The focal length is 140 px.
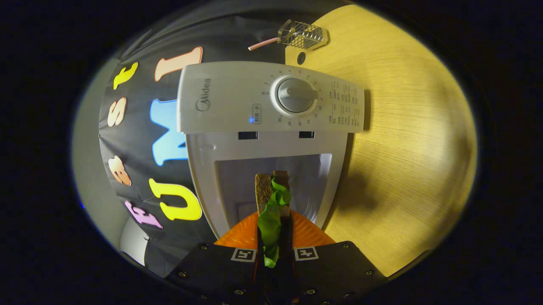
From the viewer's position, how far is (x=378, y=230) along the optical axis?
145 mm

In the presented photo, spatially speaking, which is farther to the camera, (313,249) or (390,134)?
(390,134)

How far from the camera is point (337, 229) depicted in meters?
0.252

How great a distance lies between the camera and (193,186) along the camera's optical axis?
578mm

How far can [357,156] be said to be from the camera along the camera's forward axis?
0.700 feet

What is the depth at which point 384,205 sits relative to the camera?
147 mm

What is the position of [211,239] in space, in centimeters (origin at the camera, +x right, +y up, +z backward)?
(-40.2, -58.7, -65.6)

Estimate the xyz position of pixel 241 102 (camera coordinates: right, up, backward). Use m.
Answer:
(-0.031, 0.059, -0.116)

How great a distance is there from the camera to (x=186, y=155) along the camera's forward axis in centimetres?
53.4

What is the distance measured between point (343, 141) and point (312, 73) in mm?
134

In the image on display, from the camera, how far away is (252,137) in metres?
0.157

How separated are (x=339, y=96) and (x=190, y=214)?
848 mm

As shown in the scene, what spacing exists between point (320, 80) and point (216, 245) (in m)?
0.199

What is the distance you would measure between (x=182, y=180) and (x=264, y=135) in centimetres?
61.2

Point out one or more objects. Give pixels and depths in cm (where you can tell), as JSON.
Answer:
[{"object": "sandwich", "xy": [273, 199]}, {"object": "light wood-grain table", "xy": [403, 140]}, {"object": "orange ribbed plate", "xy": [237, 233], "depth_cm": 9.1}]

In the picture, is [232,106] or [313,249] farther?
[232,106]

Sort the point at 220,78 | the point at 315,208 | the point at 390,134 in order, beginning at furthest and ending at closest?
1. the point at 315,208
2. the point at 390,134
3. the point at 220,78

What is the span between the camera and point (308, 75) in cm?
12.3
